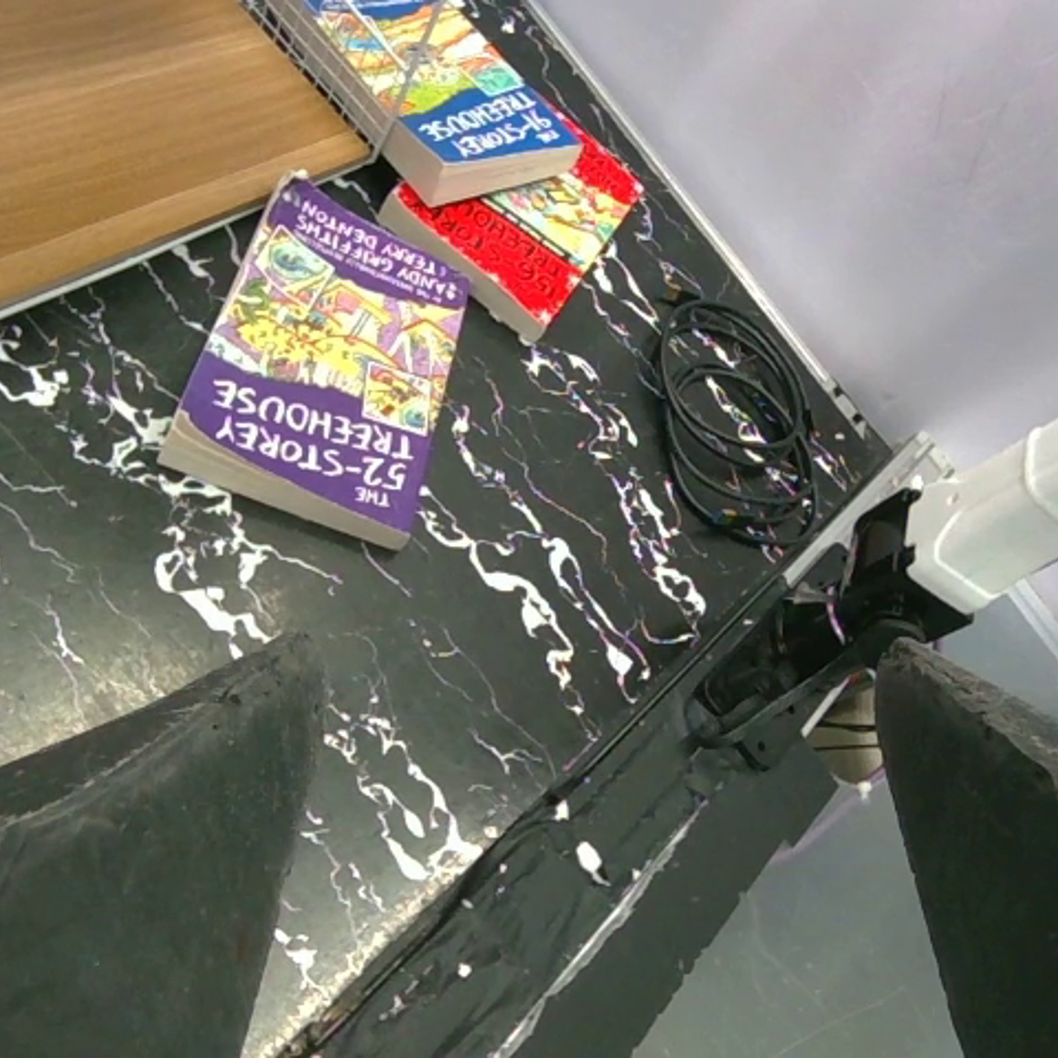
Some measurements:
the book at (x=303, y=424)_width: 13 centimetres
